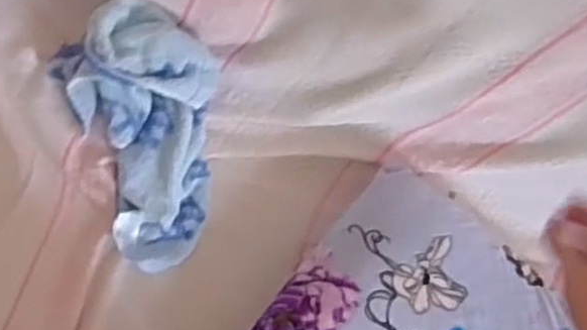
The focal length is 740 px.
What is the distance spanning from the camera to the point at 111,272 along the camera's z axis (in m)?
0.84

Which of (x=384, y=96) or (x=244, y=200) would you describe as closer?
(x=384, y=96)

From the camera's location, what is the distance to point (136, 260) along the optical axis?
0.85 metres

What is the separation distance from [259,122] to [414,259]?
240 mm

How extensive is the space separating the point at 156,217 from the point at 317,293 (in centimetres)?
20.3

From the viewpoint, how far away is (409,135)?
0.87 metres

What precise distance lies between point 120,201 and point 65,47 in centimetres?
18.8

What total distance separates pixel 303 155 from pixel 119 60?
0.813 feet

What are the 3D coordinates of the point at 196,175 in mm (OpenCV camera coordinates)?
(-113, 12, 864)

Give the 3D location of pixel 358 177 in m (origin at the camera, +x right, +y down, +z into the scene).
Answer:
(0.079, 0.015, 0.909)

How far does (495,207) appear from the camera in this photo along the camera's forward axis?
36.53 inches

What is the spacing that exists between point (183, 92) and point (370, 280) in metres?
0.29

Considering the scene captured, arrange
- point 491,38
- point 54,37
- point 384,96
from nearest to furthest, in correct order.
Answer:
point 491,38, point 384,96, point 54,37

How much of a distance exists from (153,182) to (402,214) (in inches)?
11.16

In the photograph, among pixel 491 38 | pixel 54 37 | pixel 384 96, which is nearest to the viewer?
pixel 491 38

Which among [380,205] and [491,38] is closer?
[491,38]

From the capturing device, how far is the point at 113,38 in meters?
0.78

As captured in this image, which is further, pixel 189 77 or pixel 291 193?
pixel 291 193

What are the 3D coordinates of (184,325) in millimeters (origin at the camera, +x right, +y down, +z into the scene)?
(-127, 187, 863)

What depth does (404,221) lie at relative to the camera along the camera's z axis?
82.6 centimetres

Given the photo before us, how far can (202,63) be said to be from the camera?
0.81 meters

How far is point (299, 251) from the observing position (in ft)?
2.97

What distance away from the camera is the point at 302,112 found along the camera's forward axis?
2.857 feet
